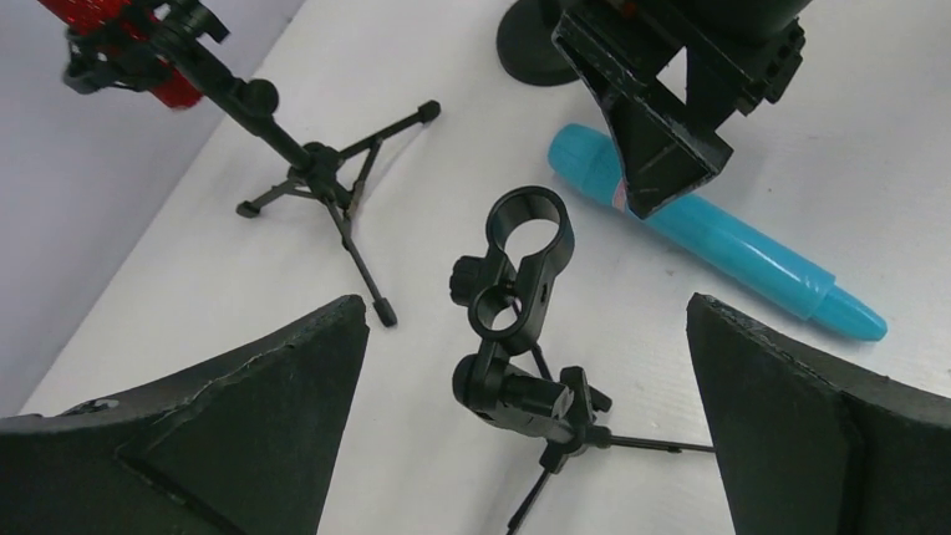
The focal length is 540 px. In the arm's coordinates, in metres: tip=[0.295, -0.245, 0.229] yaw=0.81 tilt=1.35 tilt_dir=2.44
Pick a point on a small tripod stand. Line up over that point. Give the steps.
Small tripod stand: at (133, 69)
Where the gripper would land: (614, 419)
Gap right in the image ≈ -0.243 m
Gap up in the image ≈ 0.172 m
Image right, in the arm's axes = (cos(yaw), sin(yaw)) = (cos(0.81), sin(0.81)) = (0.689, 0.724)
Image up, in the arm's axes = (-sin(yaw), cos(yaw)) = (-0.724, 0.689)
Move = gap right * image right + gap up * image up = -0.243 * (0.689, 0.724) + 0.172 * (-0.724, 0.689) = (-0.292, -0.057) m
Target = tip + move = (0.295, -0.245) + (-0.292, -0.057) = (0.003, -0.302) m
Distance to move = sqrt((-0.292)^2 + (-0.057)^2) = 0.298 m
Lined up before moving (within 0.02 m)? 0.298 >= 0.02, so no
